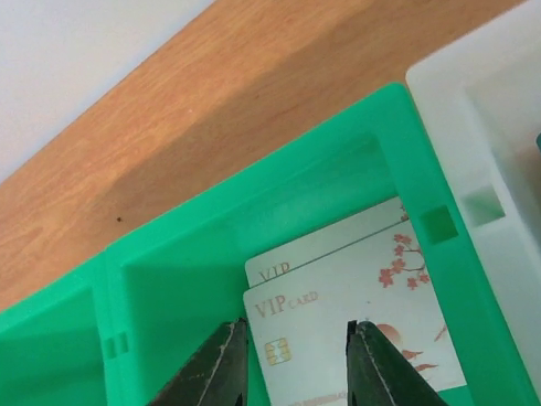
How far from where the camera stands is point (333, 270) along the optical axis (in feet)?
0.535

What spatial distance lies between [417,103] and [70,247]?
303 millimetres

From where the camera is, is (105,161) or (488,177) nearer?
(488,177)

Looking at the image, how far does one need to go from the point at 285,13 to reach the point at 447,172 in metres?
0.165

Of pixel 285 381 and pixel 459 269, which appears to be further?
pixel 285 381

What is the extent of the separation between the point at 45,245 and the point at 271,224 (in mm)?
270

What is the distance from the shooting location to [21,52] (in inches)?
10.61

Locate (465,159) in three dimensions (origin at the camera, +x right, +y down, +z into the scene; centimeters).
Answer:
(4.0, -0.9, 8.7)

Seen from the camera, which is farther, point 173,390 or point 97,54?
point 97,54

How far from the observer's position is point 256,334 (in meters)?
0.182

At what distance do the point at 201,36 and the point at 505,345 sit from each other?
0.782 ft

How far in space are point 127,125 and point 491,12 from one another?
0.756 ft

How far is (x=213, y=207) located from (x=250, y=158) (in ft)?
0.332

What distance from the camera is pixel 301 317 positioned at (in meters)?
0.170

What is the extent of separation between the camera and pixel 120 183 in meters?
0.297

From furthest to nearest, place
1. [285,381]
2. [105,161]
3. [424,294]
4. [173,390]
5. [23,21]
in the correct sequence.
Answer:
1. [105,161]
2. [23,21]
3. [285,381]
4. [424,294]
5. [173,390]

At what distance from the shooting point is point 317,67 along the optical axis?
0.207 metres

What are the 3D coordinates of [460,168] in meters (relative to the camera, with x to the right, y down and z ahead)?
(0.039, -0.007, 0.087)

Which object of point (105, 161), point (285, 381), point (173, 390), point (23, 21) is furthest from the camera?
point (105, 161)

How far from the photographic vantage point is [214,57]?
25.3 cm

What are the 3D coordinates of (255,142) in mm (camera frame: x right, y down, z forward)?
(-8, -31, 227)

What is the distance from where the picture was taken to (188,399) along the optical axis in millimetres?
63

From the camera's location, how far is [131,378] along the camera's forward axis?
0.144m
